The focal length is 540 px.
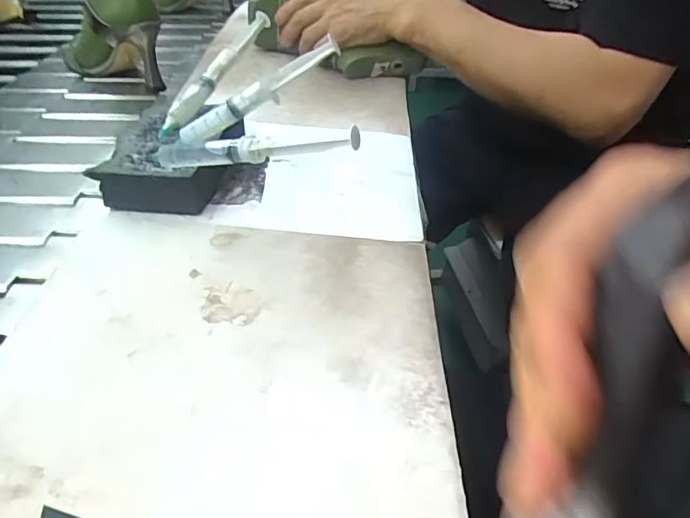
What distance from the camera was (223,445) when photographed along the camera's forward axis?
263mm

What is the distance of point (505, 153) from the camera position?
0.796 metres

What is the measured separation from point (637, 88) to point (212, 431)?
50.3 centimetres

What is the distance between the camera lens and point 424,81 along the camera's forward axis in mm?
660

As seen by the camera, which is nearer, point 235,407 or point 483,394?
point 235,407

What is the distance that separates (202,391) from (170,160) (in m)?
0.193

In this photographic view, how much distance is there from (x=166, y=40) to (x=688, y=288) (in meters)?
0.949

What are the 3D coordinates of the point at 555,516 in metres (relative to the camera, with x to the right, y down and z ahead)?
(0.054, 0.066, 0.140)

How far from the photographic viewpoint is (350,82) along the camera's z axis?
0.633m

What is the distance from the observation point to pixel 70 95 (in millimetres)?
750

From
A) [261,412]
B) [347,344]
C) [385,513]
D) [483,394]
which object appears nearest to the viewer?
[385,513]

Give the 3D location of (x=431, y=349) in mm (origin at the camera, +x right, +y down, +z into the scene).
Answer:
(50, 52, 313)

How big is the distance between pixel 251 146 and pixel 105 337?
155 millimetres

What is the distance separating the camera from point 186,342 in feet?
1.019

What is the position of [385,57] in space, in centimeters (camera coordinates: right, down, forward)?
(4.6, -23.3, 63.2)

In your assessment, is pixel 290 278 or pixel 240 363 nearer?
pixel 240 363

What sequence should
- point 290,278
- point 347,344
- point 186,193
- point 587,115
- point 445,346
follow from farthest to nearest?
point 445,346 → point 587,115 → point 186,193 → point 290,278 → point 347,344

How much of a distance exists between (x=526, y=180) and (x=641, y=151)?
2.280 ft

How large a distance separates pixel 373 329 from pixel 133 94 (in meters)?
0.589

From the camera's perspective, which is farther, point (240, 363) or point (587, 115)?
point (587, 115)

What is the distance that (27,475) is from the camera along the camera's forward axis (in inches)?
9.76

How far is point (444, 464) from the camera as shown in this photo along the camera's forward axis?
0.852ft

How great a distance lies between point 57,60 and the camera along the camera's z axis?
2.777ft
